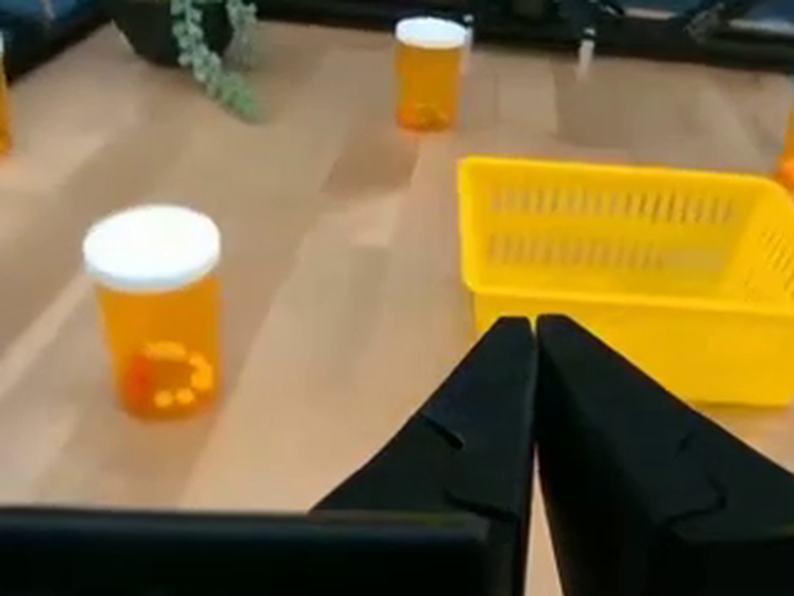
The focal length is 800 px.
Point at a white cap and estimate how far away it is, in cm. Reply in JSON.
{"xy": [149, 251], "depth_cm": 27.1}
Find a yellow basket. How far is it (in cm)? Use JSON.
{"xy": [678, 255], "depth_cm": 39.3}
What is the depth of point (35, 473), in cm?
26.4
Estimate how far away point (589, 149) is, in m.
0.54
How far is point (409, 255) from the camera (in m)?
0.41
